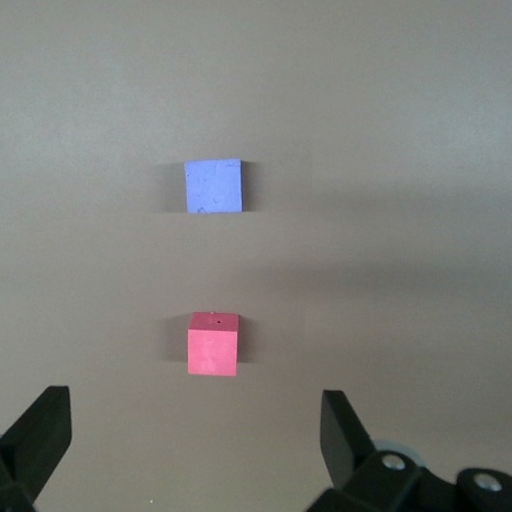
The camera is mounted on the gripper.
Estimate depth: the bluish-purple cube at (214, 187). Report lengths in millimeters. Roughly 477 millimeters.
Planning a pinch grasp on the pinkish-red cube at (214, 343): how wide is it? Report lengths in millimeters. Roughly 62 millimeters.
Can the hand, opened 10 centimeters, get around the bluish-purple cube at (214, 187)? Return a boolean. True
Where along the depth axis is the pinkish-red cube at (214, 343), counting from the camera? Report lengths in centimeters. Roughly 51.9 centimeters.
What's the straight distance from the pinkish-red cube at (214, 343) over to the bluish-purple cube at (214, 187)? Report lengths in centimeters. Roughly 18.8 centimeters.
